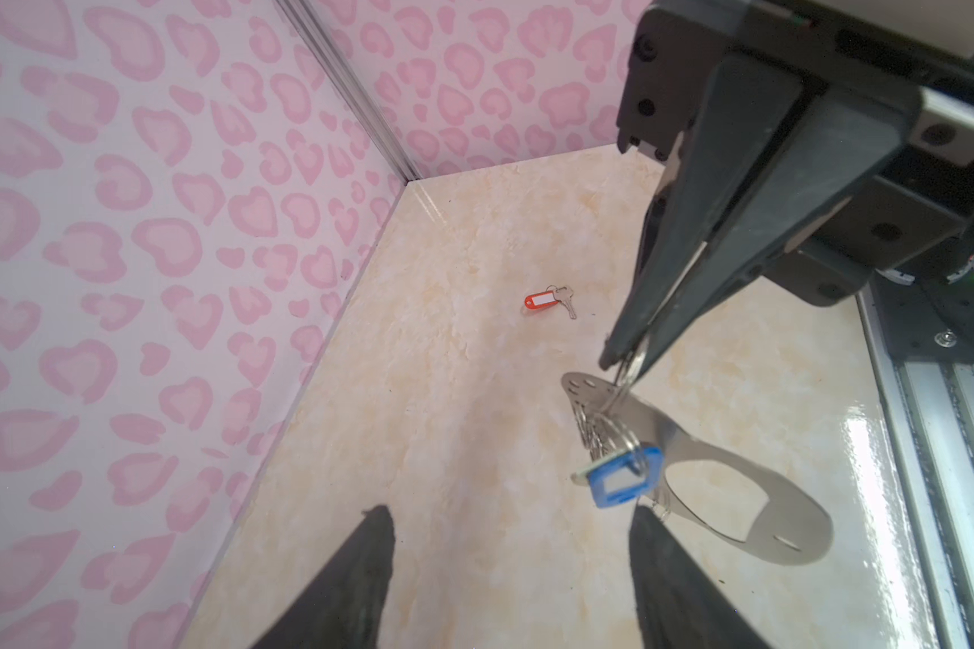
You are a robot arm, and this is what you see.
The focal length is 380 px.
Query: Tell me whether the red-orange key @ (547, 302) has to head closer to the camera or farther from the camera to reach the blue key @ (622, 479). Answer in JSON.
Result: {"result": "closer"}
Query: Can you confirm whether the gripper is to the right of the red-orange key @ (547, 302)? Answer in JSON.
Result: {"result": false}
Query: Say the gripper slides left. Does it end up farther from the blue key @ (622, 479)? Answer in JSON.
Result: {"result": true}
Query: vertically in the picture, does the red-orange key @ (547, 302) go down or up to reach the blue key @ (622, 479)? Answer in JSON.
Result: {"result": "down"}
